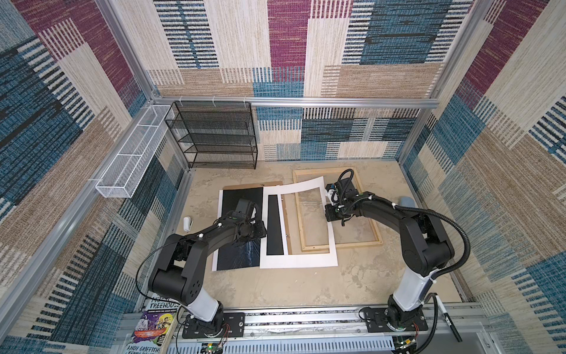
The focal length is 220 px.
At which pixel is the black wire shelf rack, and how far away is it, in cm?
(210, 134), 112.9 cm
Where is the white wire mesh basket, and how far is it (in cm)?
(121, 179), 71.4 cm
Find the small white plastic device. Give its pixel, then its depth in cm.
(187, 222), 96.4 cm
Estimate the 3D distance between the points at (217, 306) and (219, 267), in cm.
22.2
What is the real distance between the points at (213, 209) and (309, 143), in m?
0.589
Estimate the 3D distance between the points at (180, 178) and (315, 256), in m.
0.828
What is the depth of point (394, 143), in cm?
119.4
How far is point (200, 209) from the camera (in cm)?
104.8
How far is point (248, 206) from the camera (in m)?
0.773
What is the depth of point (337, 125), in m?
1.112
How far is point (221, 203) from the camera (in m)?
1.059
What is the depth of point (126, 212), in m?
0.801
